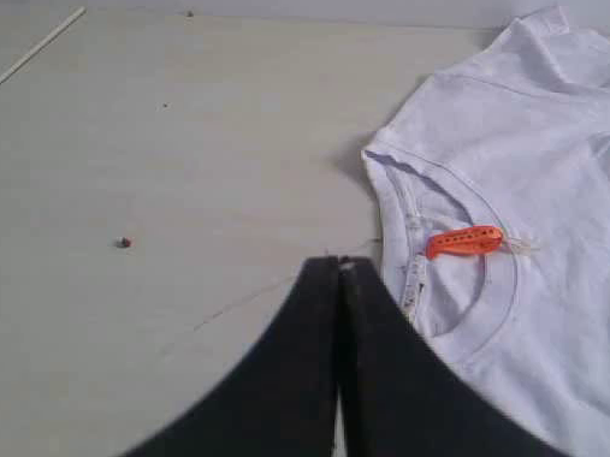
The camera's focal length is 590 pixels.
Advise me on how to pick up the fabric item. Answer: Pinch a raised fold or edge gently and lift it slowly so it doesn't snag.
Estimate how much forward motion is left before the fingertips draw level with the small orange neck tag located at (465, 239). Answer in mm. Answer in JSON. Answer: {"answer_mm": 223}
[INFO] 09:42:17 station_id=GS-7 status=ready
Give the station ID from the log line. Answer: GS-7
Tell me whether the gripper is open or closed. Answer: It looks closed.
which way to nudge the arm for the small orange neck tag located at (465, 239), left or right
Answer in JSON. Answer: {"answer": "right"}
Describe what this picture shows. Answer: A dark gripper is above a pale tabletop with a white piece of fabric on the right and a small orange object lying on it.
